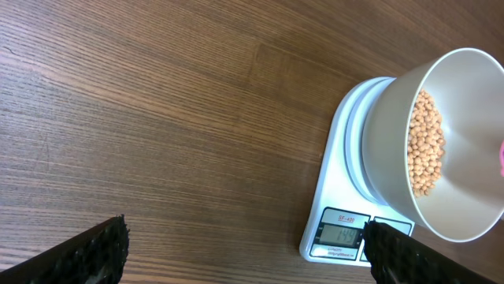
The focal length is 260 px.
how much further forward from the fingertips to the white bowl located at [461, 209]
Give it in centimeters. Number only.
12.8
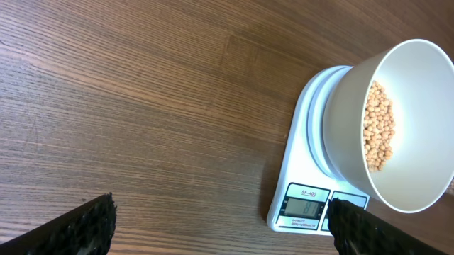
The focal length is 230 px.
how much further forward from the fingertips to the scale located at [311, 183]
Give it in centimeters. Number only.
14.3
